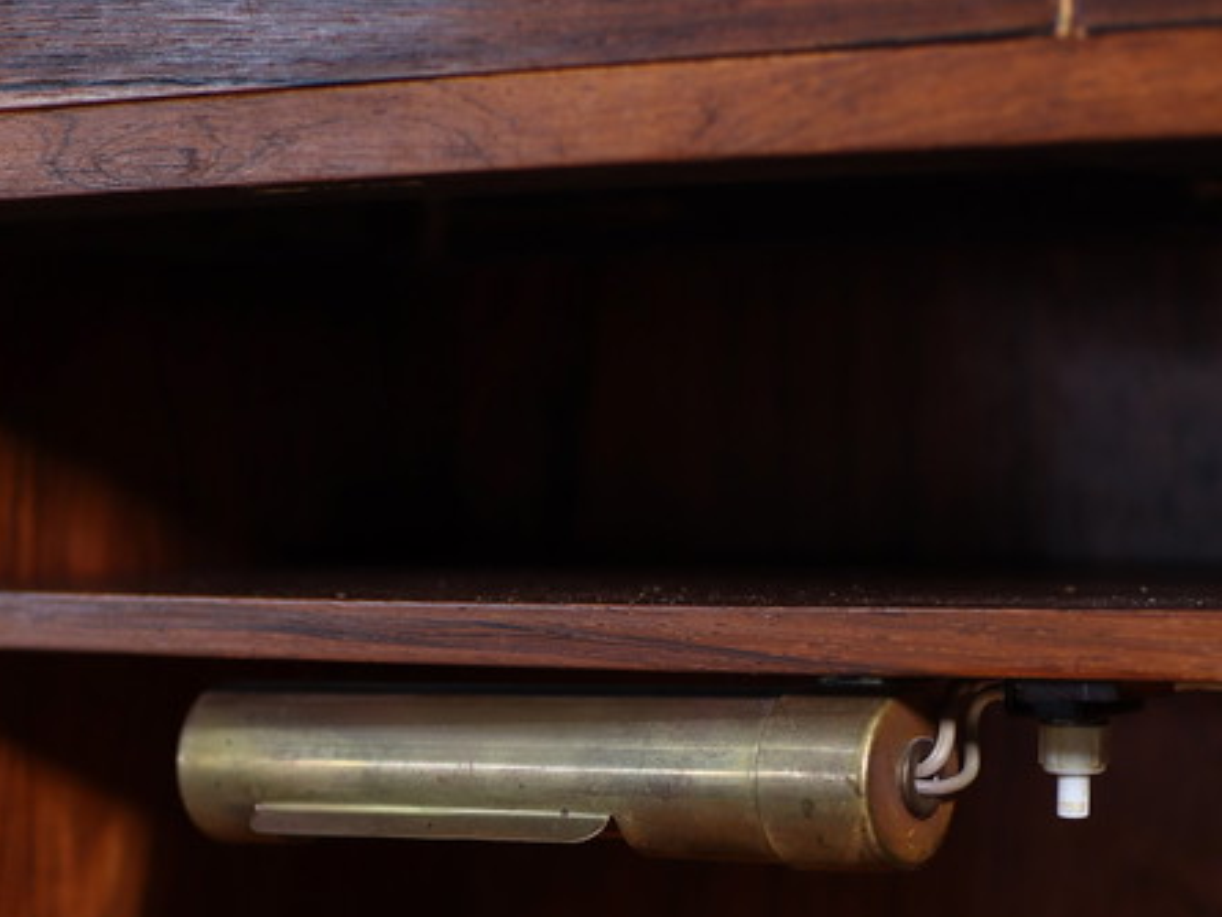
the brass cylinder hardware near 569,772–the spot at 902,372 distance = 26 centimetres.
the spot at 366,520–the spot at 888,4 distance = 44 centimetres.
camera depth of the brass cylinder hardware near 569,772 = 111 centimetres.
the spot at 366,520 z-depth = 138 centimetres.
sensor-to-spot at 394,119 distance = 103 centimetres.
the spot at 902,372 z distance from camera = 131 centimetres.
